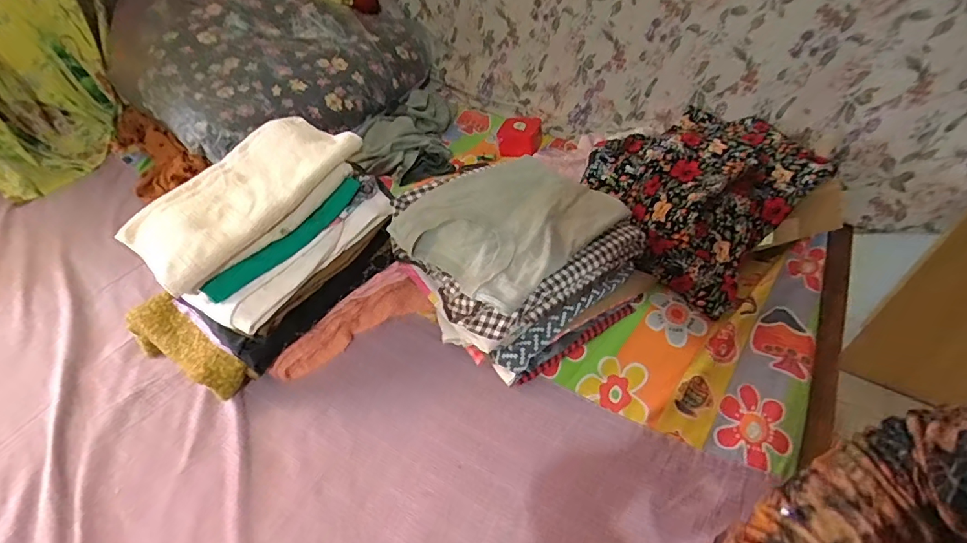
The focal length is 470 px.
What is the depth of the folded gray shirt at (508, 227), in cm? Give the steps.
Opposite edges: (388, 232), (628, 210)
True span: about 36.9 cm
Span in the image = sqrt((628 - 388)^2 + (232 - 210)^2) = 241 px
Distance from the camera = focal length * true span / span in the image = 470 * 36.9 / 241 = 72.0 cm
